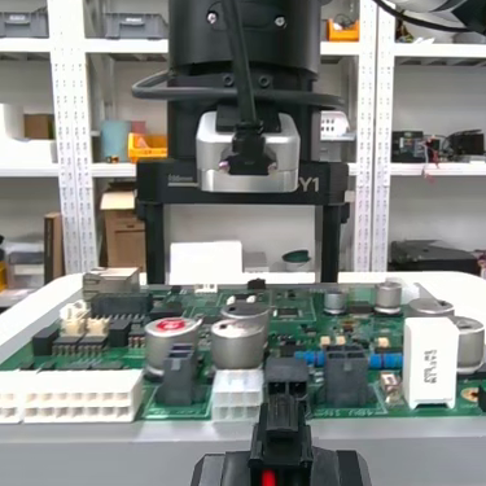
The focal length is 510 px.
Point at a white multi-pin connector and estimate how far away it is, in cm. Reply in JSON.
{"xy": [230, 393], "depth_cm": 14.9}
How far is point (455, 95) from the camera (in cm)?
288.8
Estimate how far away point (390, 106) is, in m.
2.442
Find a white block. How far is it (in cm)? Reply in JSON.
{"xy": [430, 353], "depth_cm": 16.9}
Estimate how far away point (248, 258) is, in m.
2.850
